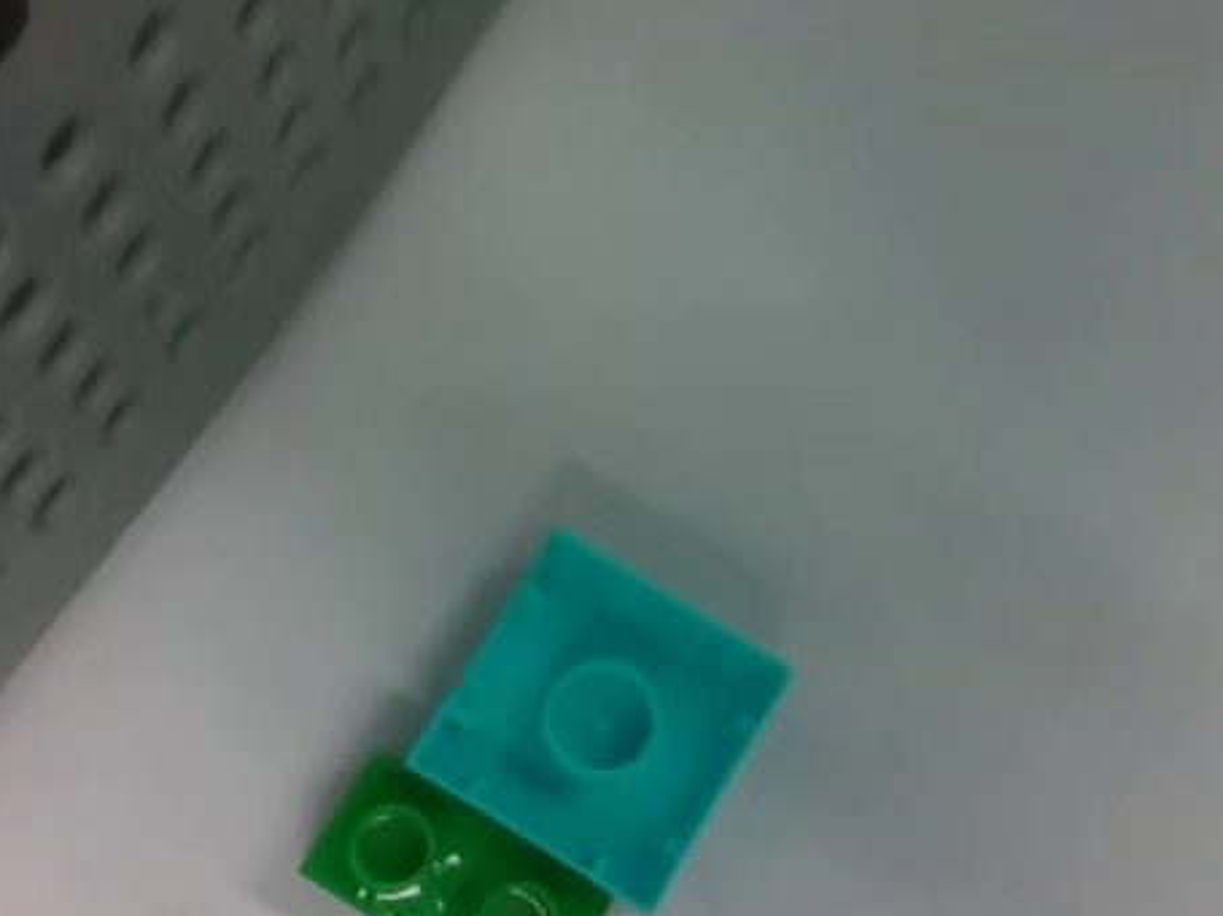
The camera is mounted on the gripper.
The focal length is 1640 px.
Measured across, the teal block seen at (602, 715) comes to 3.1cm.
The estimated distance from the teal block seen at (602, 715) to the green block seen at (453, 882) is 2.4cm.
The green block seen at (453, 882) has a depth from the camera of 17.5cm.
Along the camera's viewing axis, the teal block seen at (602, 715) is 18.0cm out.
